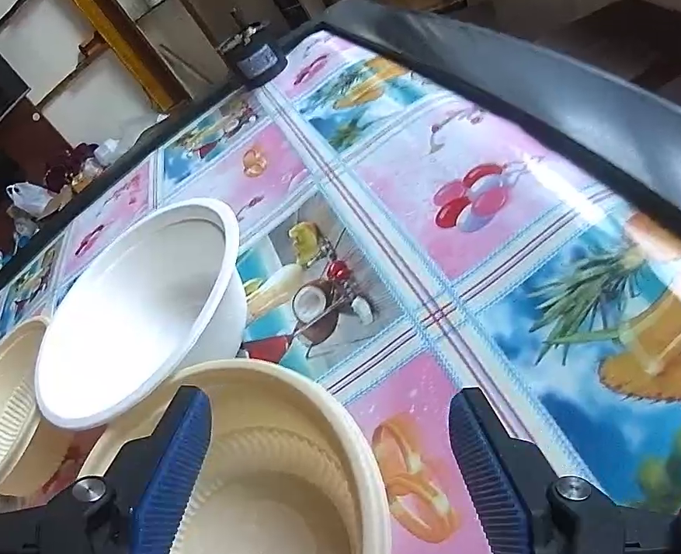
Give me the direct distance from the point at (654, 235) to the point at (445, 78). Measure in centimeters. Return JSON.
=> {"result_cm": 20.0}
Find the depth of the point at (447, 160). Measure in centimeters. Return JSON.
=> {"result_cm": 25.6}
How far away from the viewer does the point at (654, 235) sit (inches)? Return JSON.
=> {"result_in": 6.6}
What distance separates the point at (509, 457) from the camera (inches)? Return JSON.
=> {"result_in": 3.4}
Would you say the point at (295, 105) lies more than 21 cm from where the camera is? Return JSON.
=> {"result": true}
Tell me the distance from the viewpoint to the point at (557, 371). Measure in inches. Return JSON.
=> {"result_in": 6.2}
